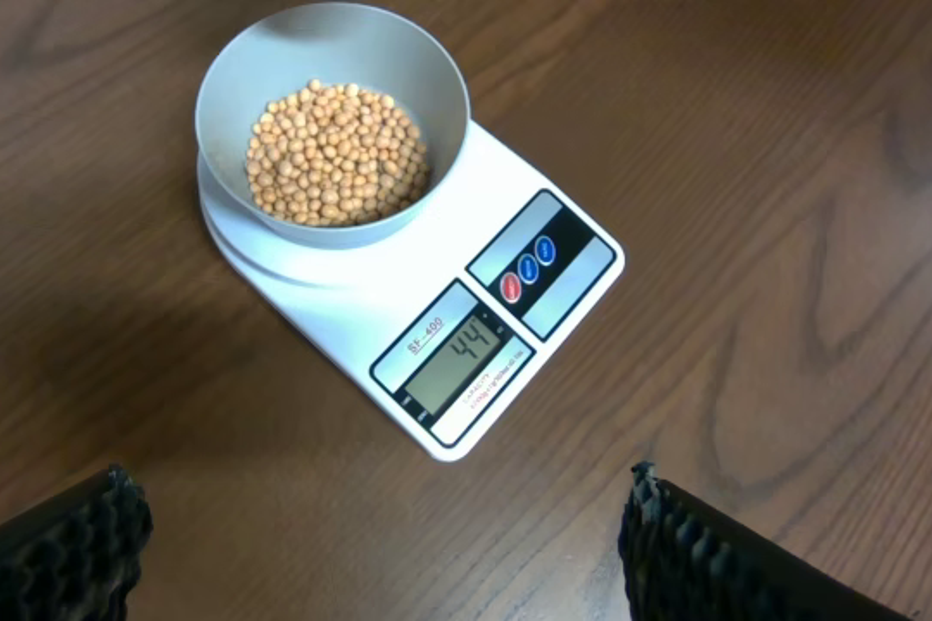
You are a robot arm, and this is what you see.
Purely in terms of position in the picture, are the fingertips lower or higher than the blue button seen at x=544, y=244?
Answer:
In the picture, the fingertips appear lower than the blue button seen at x=544, y=244.
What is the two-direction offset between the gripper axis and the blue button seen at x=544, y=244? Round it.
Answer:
Move the gripper 8 cm to the right and 3 cm down.
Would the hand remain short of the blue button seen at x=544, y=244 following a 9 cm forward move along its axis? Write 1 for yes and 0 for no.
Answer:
1
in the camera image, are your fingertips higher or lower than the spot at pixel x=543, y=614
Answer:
In the camera image, the fingertips appear higher than the spot at pixel x=543, y=614.
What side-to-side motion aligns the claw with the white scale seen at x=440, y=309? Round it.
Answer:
From here, 3 cm to the right.
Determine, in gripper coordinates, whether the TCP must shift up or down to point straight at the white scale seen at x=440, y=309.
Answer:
Move the gripper down.
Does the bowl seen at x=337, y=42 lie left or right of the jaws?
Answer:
I'd say left.
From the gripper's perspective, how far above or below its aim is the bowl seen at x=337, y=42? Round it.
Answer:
Shift 7 cm up to line up.
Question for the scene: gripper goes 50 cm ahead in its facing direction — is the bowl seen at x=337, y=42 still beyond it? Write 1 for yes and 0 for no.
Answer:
0
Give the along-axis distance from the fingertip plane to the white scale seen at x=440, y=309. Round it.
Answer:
Something like 18 cm.
